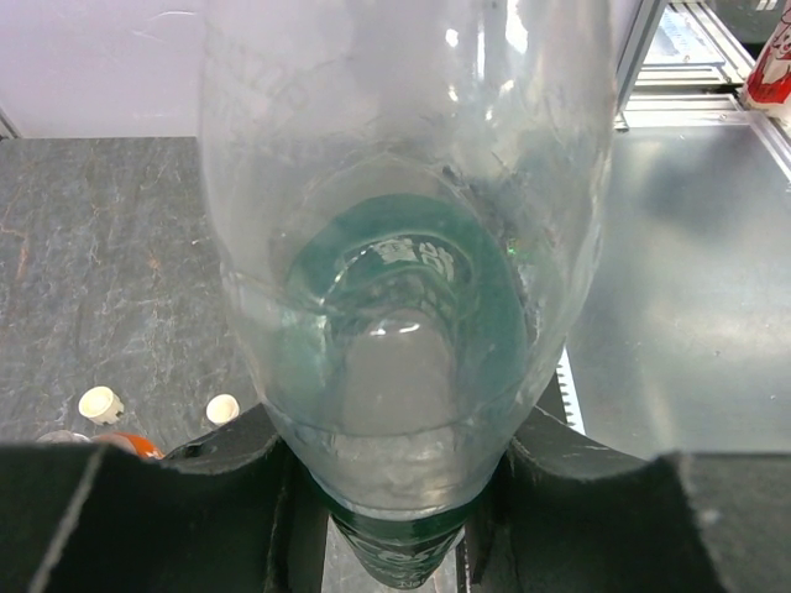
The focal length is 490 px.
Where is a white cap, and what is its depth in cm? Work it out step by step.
Position in the image: (100, 404)
Opposite edges: (84, 394), (118, 415)
Apparent span = √((118 − 84)² + (415 − 394)²) = 40 px
True span ≈ 3.8 cm
Depth = focal length × true span ÷ apparent span = 490 × 3.8 ÷ 40 = 46.5 cm
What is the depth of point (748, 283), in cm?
58.4
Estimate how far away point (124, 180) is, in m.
0.71
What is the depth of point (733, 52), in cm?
90.2
